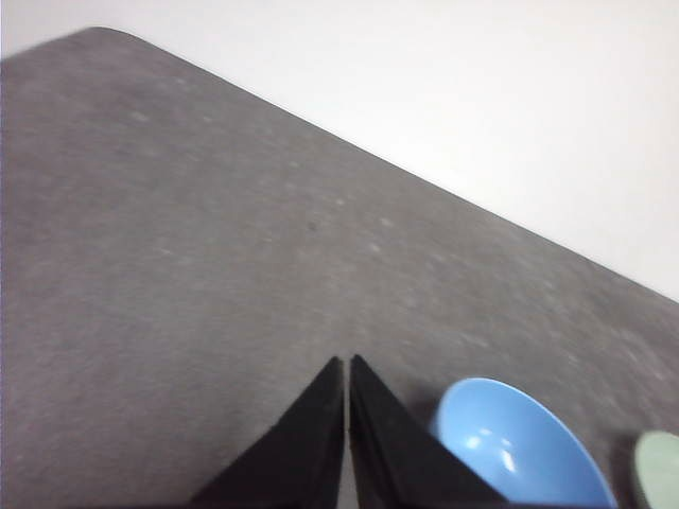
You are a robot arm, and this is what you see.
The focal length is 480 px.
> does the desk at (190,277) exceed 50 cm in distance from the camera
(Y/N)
N
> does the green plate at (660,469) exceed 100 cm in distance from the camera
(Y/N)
N
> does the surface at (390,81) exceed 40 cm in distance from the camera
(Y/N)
Y
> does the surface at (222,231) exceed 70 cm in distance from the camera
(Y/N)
N
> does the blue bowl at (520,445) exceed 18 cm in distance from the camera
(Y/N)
Y
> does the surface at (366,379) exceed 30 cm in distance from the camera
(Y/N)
N
